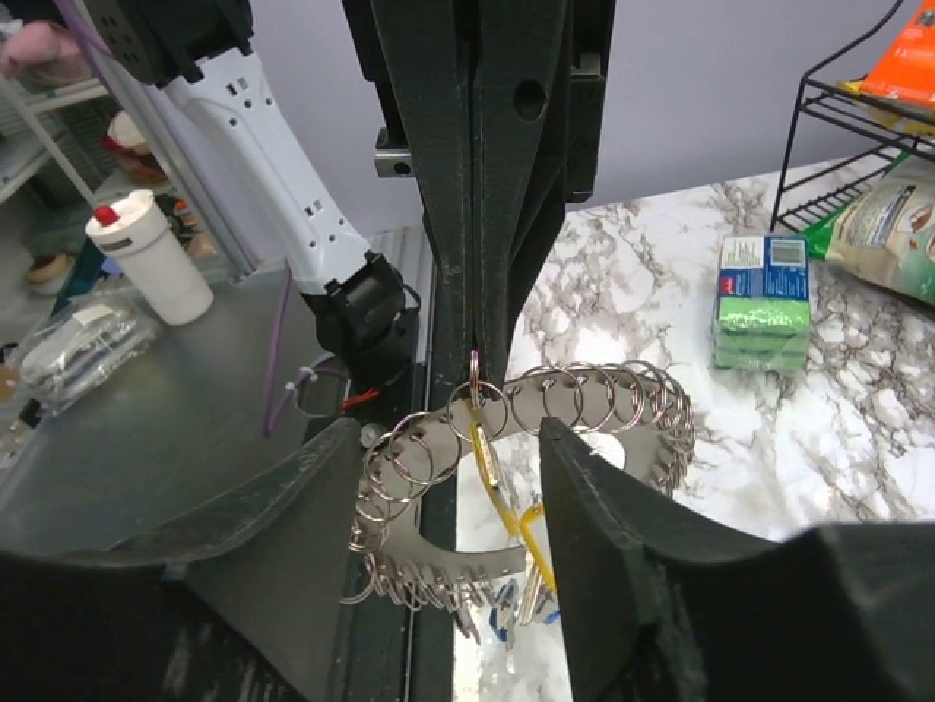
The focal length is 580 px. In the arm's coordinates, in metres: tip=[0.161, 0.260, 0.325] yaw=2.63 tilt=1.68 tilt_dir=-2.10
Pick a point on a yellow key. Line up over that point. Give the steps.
Yellow key: at (490, 465)
Where the gripper would land: (491, 548)
Error right in the picture ≈ 0.007 m
Error up in the picture ≈ 0.003 m
Picture right, in the arm's axes = (cos(yaw), sin(yaw)) = (cos(2.63), sin(2.63)) = (-0.872, 0.490)
Picture up, in the arm's axes = (-sin(yaw), cos(yaw)) = (-0.490, -0.872)
Move = error right × picture right + error up × picture up = 0.007 × (-0.872, 0.490) + 0.003 × (-0.490, -0.872) = (-0.008, 0.001) m
Goal = tip + move = (0.161, 0.260) + (-0.008, 0.001) = (0.153, 0.261) m
Distance to move = √((-0.008)² + 0.001²) = 0.008 m
Lined up before moving (within 0.02 m)? 0.008 < 0.02, so yes
